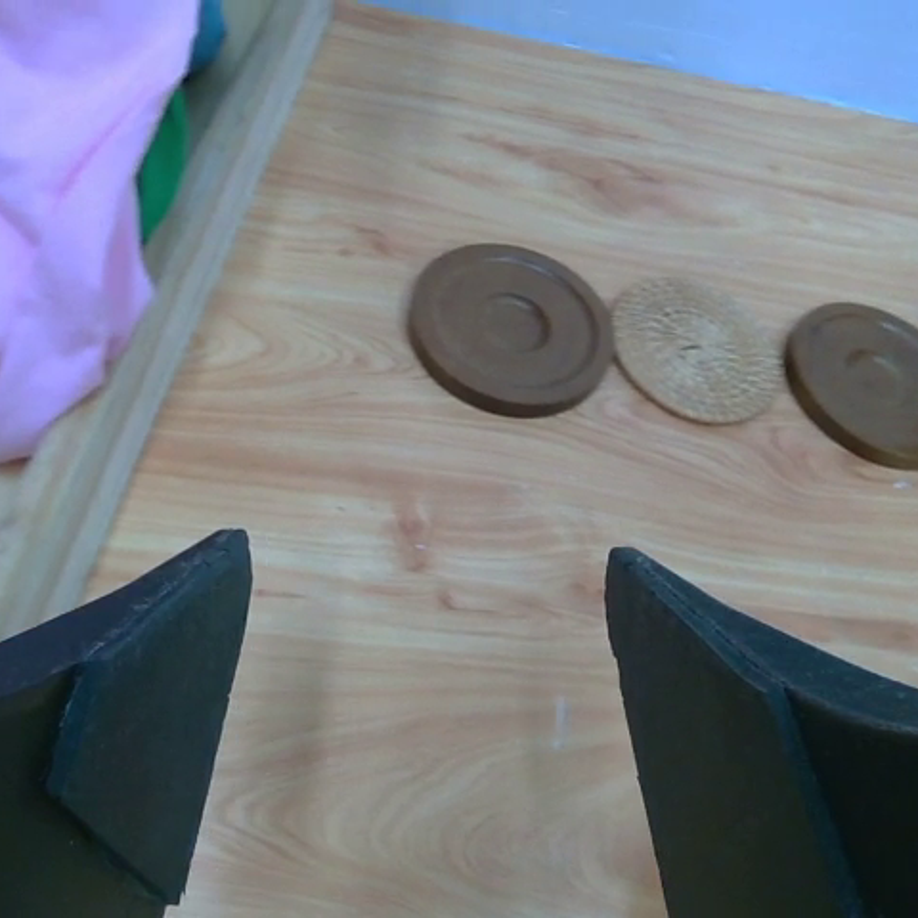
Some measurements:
Right now, the dark coaster located at (509, 329) is 26 centimeters from the gripper tips.
Right now, the woven coaster located at (693, 349) is 31 centimeters from the gripper tips.
